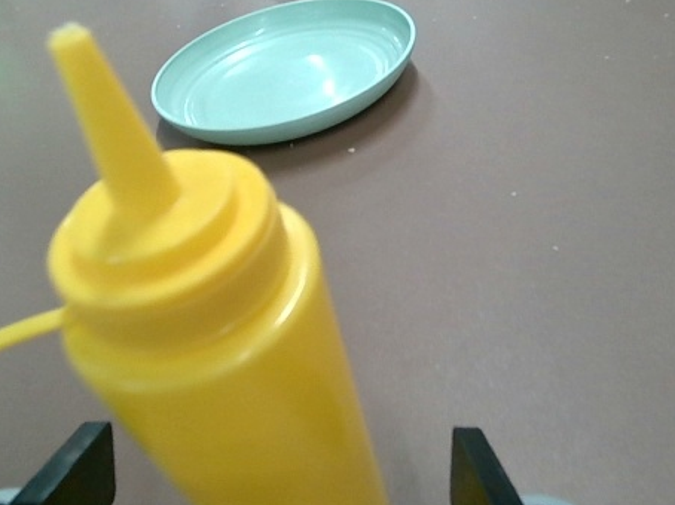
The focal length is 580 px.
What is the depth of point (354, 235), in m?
0.303
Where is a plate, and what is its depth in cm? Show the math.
Location: (287, 70)
Edge pixels: (157, 108), (416, 35)
Size in the image = sqrt((416 - 157)^2 + (108 - 35)^2) = 269 px
Real size ≈ 19.3 cm
Distance from the camera = focal length * real size / size in the image = 580 * 19.3 / 269 = 41.6 cm
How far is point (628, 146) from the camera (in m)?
0.310
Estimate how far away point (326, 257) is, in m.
0.295
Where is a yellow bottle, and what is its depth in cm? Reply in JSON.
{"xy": [201, 330], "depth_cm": 8.4}
